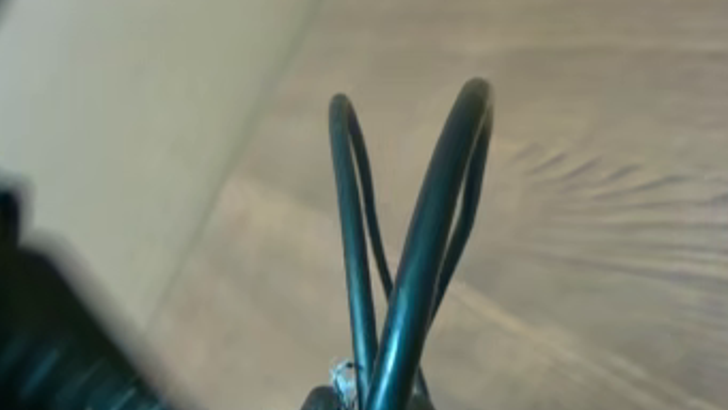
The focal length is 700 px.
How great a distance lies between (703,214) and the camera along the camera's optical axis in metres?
0.40

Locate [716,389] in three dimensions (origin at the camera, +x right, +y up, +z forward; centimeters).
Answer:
(18.6, -9.7, 36.0)

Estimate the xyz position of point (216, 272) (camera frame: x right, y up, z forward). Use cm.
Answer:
(-17.4, -7.9, 83.8)

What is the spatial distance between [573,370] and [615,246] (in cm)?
8.3

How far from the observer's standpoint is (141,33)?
2.742 feet

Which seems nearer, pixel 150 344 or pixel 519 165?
pixel 519 165

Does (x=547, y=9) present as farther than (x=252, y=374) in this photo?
No

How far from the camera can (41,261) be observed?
136 mm

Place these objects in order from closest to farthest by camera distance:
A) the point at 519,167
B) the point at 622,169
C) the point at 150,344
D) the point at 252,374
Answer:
the point at 622,169 → the point at 519,167 → the point at 252,374 → the point at 150,344

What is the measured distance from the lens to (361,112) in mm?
738

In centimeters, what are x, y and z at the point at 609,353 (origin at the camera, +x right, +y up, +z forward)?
(14.8, -8.9, 41.4)

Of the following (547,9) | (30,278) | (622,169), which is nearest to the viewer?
(30,278)

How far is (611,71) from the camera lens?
0.50 meters

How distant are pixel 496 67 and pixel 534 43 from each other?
40 millimetres

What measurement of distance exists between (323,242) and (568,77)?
0.956 ft

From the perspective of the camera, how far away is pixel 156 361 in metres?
0.86

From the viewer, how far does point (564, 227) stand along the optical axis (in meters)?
0.48

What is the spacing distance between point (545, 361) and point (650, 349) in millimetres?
71

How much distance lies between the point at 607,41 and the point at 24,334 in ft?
1.59

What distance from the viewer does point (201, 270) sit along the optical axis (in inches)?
34.27

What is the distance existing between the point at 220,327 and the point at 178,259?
0.18 meters

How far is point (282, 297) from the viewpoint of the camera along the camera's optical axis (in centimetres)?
70.5

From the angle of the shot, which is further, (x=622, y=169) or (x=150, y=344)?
(x=150, y=344)
